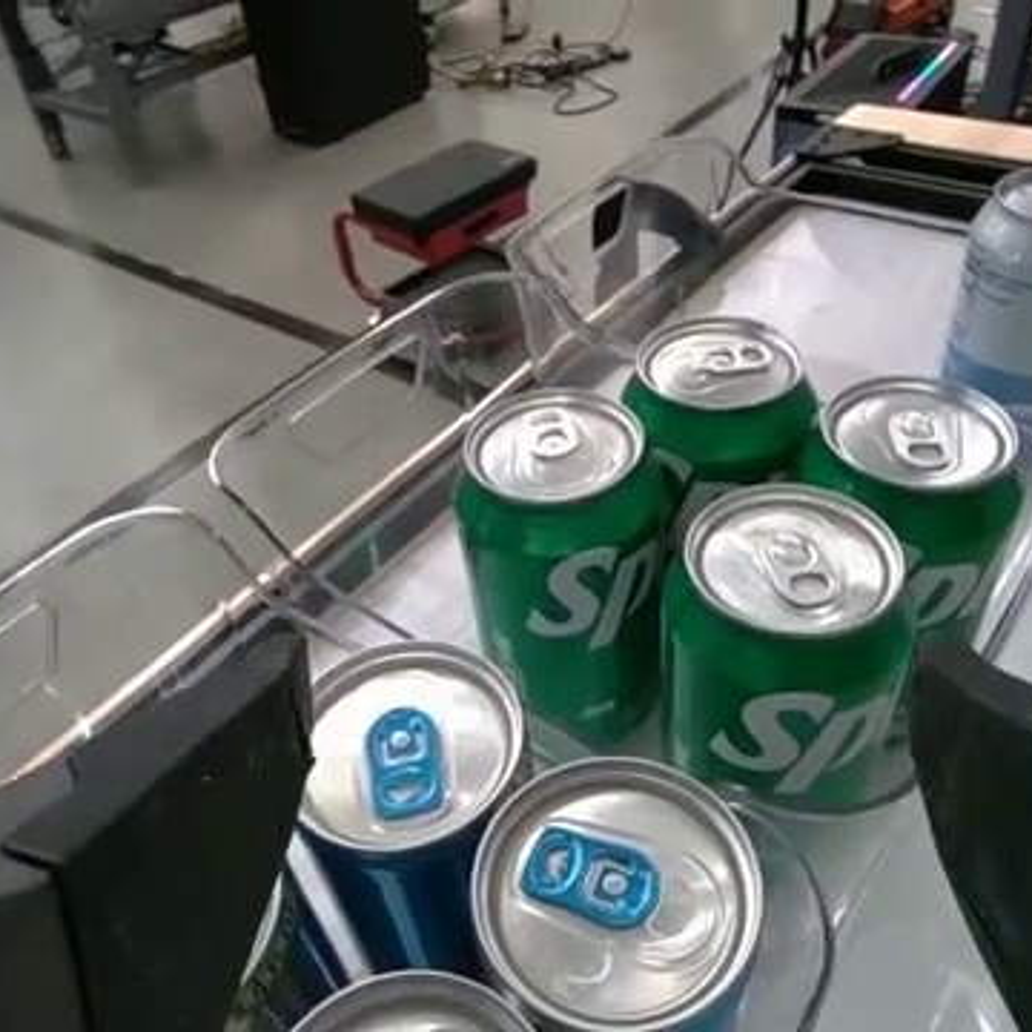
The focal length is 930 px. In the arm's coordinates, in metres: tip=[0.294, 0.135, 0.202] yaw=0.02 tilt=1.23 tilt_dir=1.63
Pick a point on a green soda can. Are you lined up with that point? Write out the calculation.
Green soda can: at (913, 445)
Going straight down, the gripper lands at: (637, 964)
Error right in the image ≈ 0.090 m
Error up in the image ≈ 0.144 m
Image right, in the arm's axes = (cos(yaw), sin(yaw)) = (cos(0.02), sin(0.02)) = (1.000, 0.020)
Image up, in the arm's axes = (-sin(yaw), cos(yaw)) = (-0.020, 1.000)
Move = error right * image right + error up * image up = 0.090 * (1.000, 0.020) + 0.144 * (-0.020, 1.000) = (0.087, 0.146) m
Target = tip + move = (0.294, 0.135) + (0.087, 0.146) = (0.381, 0.281) m
Distance to move = sqrt(0.087^2 + 0.146^2) = 0.170 m
Lined up (within 0.02 m)? 0.170 >= 0.02, so no
